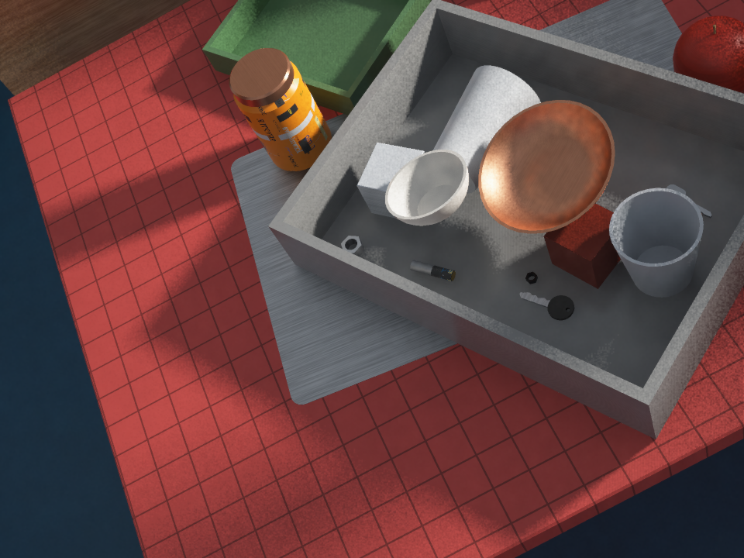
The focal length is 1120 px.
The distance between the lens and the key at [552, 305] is 40.3 inches.
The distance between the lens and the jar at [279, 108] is 43.4 inches.
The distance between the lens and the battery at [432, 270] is 42.2 inches.
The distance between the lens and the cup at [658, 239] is 40.0 inches.
